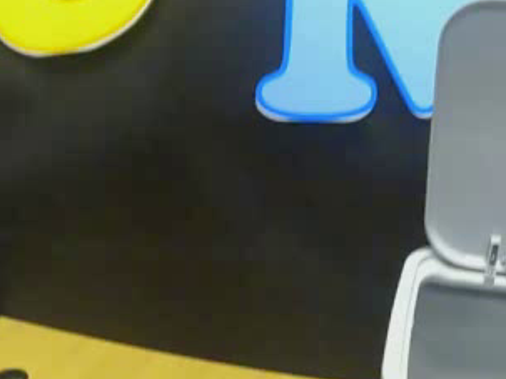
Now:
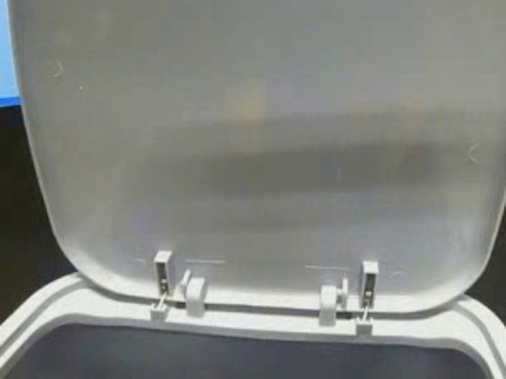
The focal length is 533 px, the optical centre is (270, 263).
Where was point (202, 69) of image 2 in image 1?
out of view
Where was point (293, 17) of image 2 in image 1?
out of view
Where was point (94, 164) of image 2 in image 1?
[468, 174]
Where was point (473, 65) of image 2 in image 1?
out of view
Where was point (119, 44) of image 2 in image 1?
[504, 99]
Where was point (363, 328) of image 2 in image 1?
out of view
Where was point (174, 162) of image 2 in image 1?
out of view
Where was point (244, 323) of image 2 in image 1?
out of view
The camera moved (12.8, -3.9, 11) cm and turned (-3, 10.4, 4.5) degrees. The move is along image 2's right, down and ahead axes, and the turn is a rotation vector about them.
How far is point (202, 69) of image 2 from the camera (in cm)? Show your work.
In image 1: out of view, so can't triangulate
Estimated depth ≈ 17.6 cm
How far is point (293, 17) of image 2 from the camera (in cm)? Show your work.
In image 1: out of view, so can't triangulate
Estimated depth ≈ 16.0 cm
